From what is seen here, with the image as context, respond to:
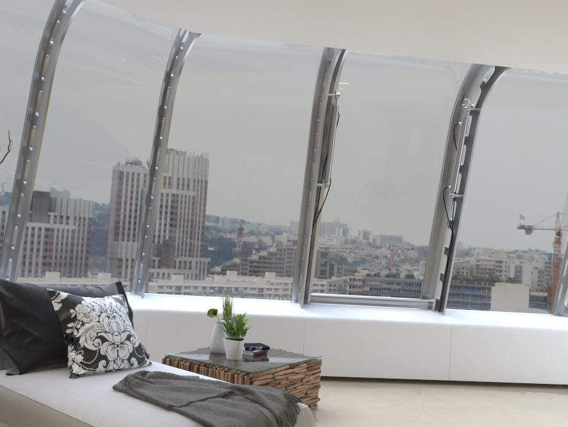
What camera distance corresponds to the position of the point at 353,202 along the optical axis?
602 cm

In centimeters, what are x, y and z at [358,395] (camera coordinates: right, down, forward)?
(68, 167, 521)

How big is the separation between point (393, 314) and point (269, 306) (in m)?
1.31

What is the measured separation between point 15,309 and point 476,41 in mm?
3677

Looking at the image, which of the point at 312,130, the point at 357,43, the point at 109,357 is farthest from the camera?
the point at 312,130

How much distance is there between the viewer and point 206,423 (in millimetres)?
2624

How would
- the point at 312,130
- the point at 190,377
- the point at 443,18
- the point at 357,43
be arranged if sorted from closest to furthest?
1. the point at 190,377
2. the point at 443,18
3. the point at 357,43
4. the point at 312,130

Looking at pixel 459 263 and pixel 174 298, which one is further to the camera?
pixel 459 263

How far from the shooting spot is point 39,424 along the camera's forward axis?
2.87 meters

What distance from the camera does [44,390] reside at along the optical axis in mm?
3074

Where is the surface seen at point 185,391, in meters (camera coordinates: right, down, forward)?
(-0.53, 0.95, 3.03)

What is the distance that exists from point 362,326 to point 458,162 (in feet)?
6.25

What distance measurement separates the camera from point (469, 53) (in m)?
4.49

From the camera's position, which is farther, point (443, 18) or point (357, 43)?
point (357, 43)

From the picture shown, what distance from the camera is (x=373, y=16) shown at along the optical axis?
3.90 metres

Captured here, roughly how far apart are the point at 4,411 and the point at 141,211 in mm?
2849

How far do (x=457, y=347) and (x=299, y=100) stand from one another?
300cm

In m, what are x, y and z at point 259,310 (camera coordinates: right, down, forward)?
(-0.24, 0.98, 5.70)

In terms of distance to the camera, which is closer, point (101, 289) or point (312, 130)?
point (101, 289)

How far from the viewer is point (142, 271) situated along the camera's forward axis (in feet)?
19.3

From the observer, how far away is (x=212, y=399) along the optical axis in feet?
9.62

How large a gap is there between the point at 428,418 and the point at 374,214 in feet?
7.33

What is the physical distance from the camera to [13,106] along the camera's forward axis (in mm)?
4754
